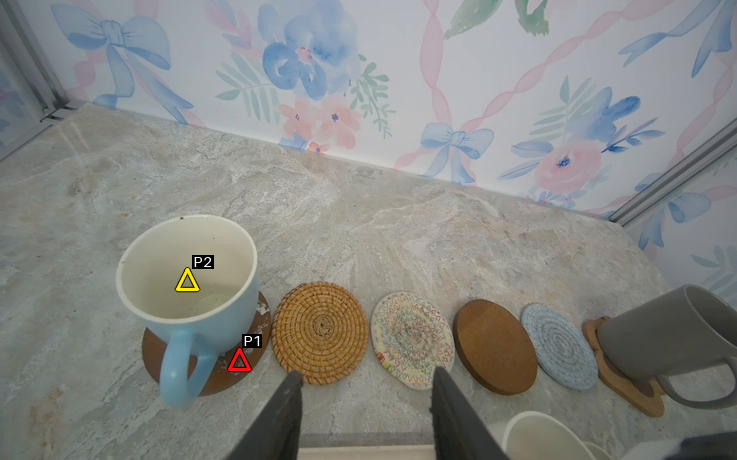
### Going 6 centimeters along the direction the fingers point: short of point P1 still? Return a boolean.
True

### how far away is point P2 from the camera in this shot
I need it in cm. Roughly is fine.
23

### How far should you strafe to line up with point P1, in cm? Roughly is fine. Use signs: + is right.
-11

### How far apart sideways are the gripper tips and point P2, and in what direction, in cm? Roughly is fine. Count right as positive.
-15

